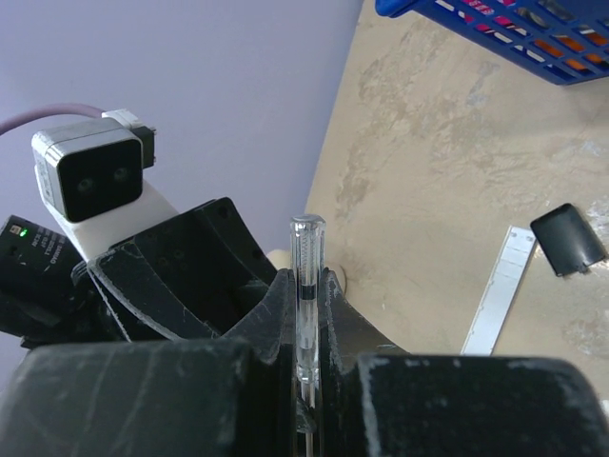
Q: depth from camera for the spot at pixel (467, 149)
1: 0.098 m
2: 0.207 m
3: 0.437 m
A: 3
Q: Measured from the camera, is the spot at pixel (159, 319) farther than the spot at pixel (385, 301)?
1: Yes
2: No
A: 2
Q: what is distance of the spot at pixel (240, 288) to the camera
1: 0.055 m
2: 0.207 m
3: 0.086 m
4: 0.133 m
A: 2
Q: Please tell me the depth of the spot at pixel (567, 224) as seen from the camera.
1: 0.318 m
2: 0.100 m
3: 0.216 m
4: 0.147 m
A: 1
Q: So how far away from us is the spot at pixel (29, 325) in this picture?
1: 0.502 m
2: 0.231 m
3: 0.107 m
4: 0.049 m
A: 2
Q: Compute the depth of the spot at pixel (106, 31) in camera coordinates.
1: 0.286 m
2: 0.574 m
A: 2
Q: Next, the distance between the spot at pixel (106, 31) and the spot at pixel (240, 288).
1: 0.576 m
2: 1.215 m
A: 1
